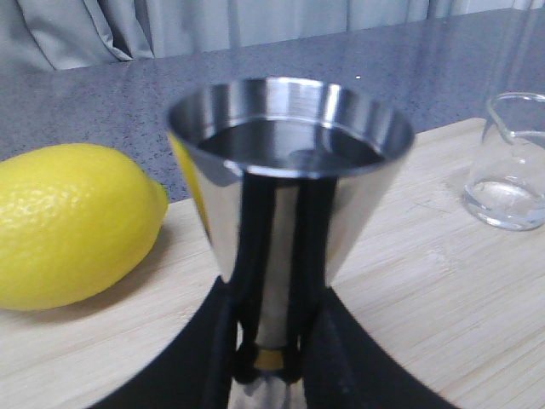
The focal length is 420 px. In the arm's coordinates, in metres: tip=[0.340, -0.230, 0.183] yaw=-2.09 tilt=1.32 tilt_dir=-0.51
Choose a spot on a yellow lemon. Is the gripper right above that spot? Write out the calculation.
Yellow lemon: at (72, 221)
Going straight down, the gripper lands: below the picture
Offset right in the picture ≈ -0.073 m
Offset up in the picture ≈ 0.043 m
Picture right, in the arm's axes = (cos(yaw), sin(yaw)) = (cos(-2.09), sin(-2.09)) = (-0.496, -0.868)
Picture up, in the arm's axes = (-sin(yaw), cos(yaw)) = (0.868, -0.496)
Move = offset right × picture right + offset up × picture up = -0.073 × (-0.496, -0.868) + 0.043 × (0.868, -0.496) = (0.074, 0.042) m
Goal = tip + move = (0.340, -0.230) + (0.074, 0.042) = (0.414, -0.188) m
Length of the move = √(0.074² + 0.042²) = 0.085 m
Lined up (within 0.02 m)? 0.085 ≥ 0.02, so no
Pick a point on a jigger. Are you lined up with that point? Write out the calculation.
Jigger: at (289, 188)
Going straight down, the gripper lands: below the picture
Offset right in the picture ≈ 0.001 m
Offset up in the picture ≈ -0.028 m (measured in the arm's xy plane; from this camera angle, the point appears above the landing spot)
Picture right, in the arm's axes = (cos(yaw), sin(yaw)) = (cos(-2.09), sin(-2.09)) = (-0.496, -0.868)
Picture up, in the arm's axes = (-sin(yaw), cos(yaw)) = (0.868, -0.496)
Move = offset right × picture right + offset up × picture up = 0.001 × (-0.496, -0.868) + (-0.028) × (0.868, -0.496) = (-0.025, 0.013) m
Goal = tip + move = (0.340, -0.230) + (-0.025, 0.013) = (0.315, -0.217) m
Length of the move = √((-0.025)² + 0.013²) = 0.028 m
Lined up (within 0.02 m)? 0.028 ≥ 0.02, so no
